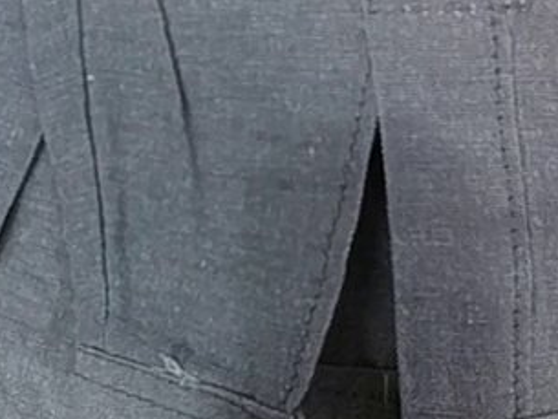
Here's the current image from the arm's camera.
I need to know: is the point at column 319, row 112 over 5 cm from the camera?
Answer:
Yep.
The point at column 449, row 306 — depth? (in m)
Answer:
Roughly 0.097 m.
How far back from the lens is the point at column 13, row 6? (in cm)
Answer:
Roughly 11.4 cm.
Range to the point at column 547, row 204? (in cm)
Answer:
Roughly 9.3 cm.
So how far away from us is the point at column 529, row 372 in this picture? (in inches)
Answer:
Roughly 3.8 in.
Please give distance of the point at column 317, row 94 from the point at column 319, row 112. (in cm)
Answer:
Roughly 0.3 cm.
